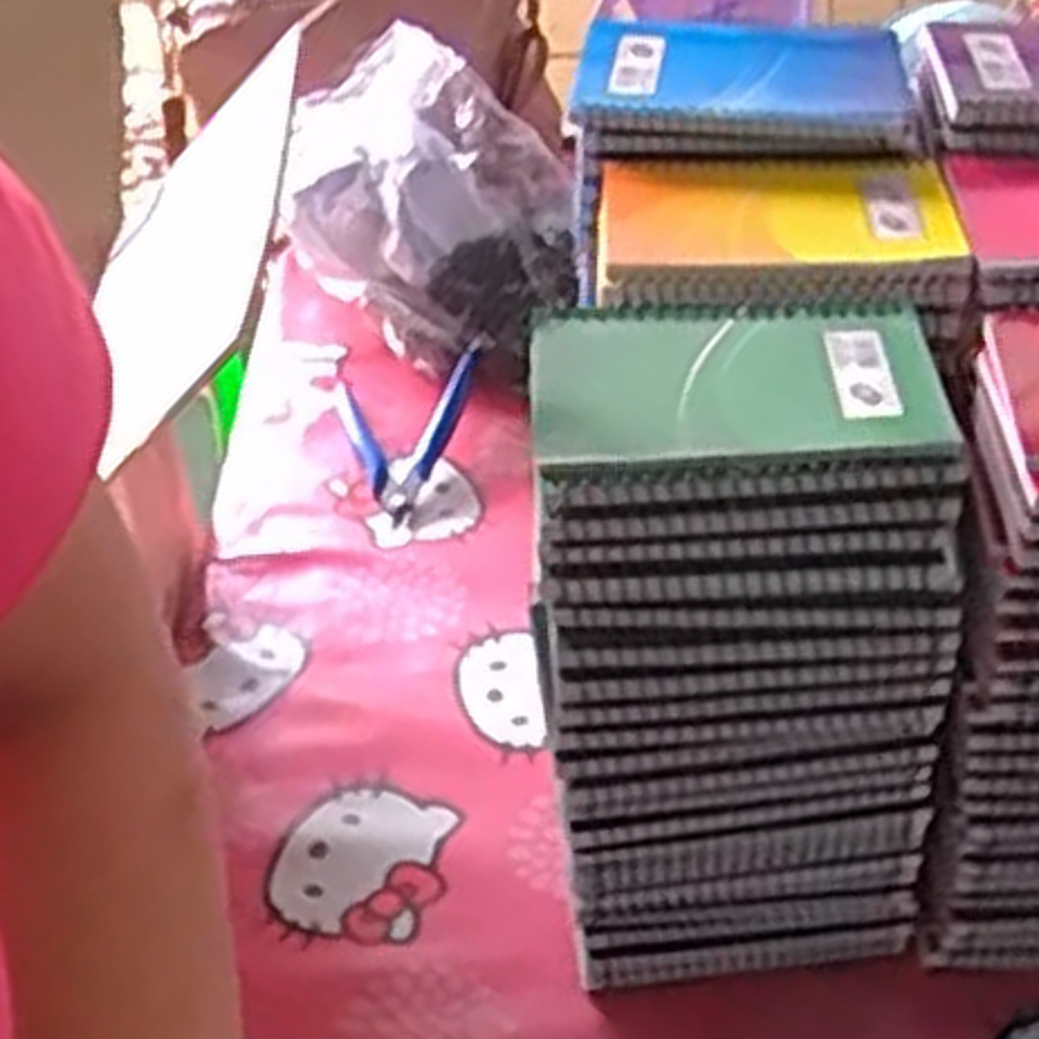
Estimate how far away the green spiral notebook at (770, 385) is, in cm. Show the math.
Edges: (530, 394), (947, 396)
Actual size ≈ 13.7 cm
Size in pixels = sqrt((947 - 530)^2 + (396 - 394)^2) = 417 px
Focal length ≈ 1600 px
Depth = focal length * actual size / size in pixels = 1600 * 13.7 / 417 = 52.6 cm
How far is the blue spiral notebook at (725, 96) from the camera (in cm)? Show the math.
Edges: (571, 87), (915, 87)
Actual size ≈ 14.1 cm
Size in pixels = 915 - 571 = 344 px
Depth = focal length * actual size / size in pixels = 1600 * 14.1 / 344 = 65.6 cm
